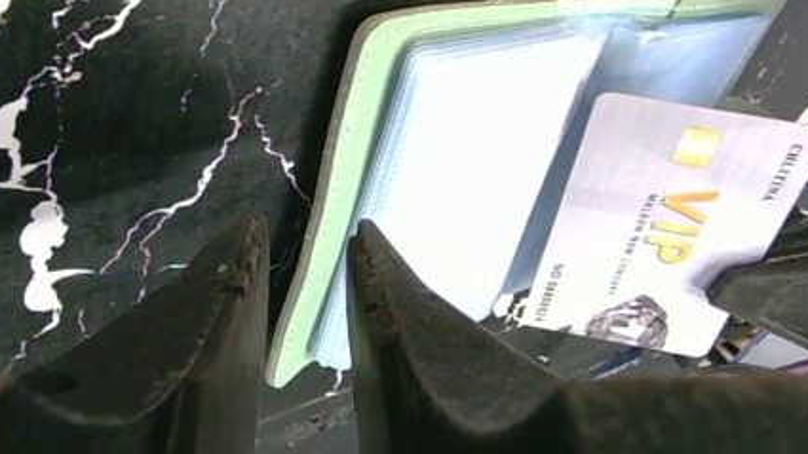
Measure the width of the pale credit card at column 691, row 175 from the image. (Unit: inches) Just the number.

2.1

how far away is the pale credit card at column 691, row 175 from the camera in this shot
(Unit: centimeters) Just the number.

20.1

